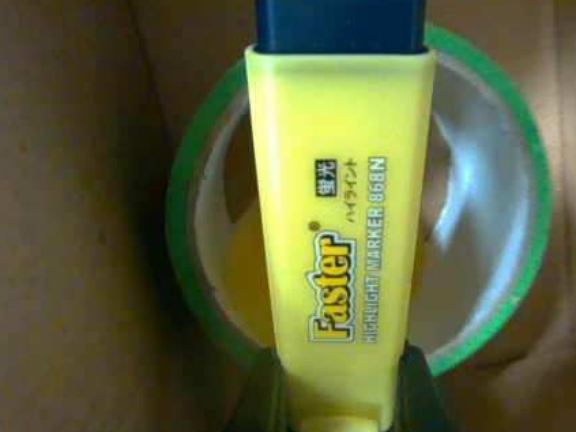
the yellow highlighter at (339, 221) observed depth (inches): 2.6
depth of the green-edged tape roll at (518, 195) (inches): 4.4
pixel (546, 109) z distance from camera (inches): 5.7
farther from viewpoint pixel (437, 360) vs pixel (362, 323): pixel (437, 360)
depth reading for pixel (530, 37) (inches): 5.4
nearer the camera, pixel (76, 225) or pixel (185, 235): pixel (76, 225)
